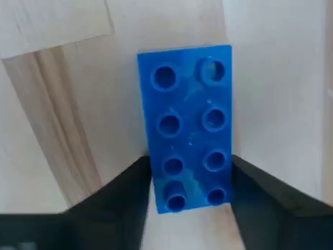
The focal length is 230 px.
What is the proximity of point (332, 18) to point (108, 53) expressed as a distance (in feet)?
0.301

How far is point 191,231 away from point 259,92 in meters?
0.075

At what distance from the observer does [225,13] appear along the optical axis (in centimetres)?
8.8

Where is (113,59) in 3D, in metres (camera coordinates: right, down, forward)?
(-0.020, -0.025, 0.087)

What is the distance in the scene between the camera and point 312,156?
11.4 cm

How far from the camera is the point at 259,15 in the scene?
9.0cm

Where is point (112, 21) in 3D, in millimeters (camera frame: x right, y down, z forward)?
(-19, -37, 83)

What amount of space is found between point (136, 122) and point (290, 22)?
74 millimetres

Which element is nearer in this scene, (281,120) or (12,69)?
(12,69)

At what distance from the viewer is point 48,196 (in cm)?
10.0

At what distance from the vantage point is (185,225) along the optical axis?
11.5cm

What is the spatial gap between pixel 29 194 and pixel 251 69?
0.108 m

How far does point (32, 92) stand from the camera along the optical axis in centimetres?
8.6

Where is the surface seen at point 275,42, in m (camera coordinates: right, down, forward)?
(0.044, -0.033, 0.094)

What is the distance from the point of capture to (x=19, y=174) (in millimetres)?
95

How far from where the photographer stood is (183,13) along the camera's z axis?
0.086 meters

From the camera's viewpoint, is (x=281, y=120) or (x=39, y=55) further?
(x=281, y=120)

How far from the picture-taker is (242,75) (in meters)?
0.096

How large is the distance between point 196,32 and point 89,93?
4.7 cm

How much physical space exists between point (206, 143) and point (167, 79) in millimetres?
28
